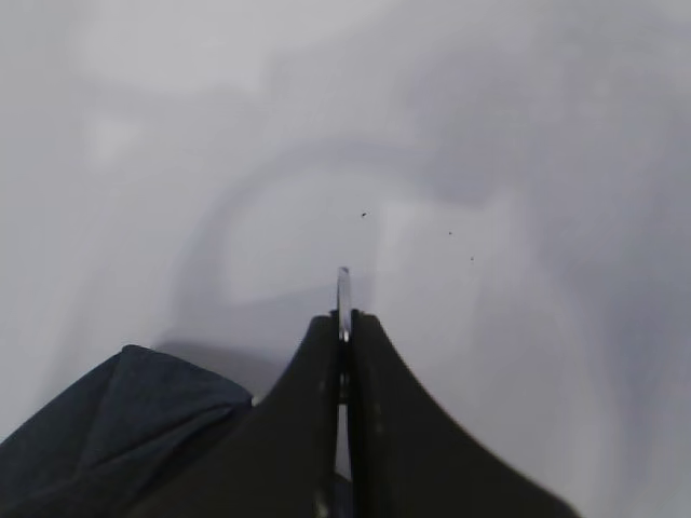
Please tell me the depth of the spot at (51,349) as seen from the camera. Somewhere near 9.5 inches.
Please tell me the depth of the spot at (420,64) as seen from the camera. Somewhere near 9.1 inches.
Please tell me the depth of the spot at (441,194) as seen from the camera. Somewhere near 8.6 inches.
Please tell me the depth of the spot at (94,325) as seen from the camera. Somewhere near 9.4 inches.
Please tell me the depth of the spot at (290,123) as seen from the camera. Somewhere near 9.3 inches.
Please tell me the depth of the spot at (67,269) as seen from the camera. Somewhere near 9.6 inches.
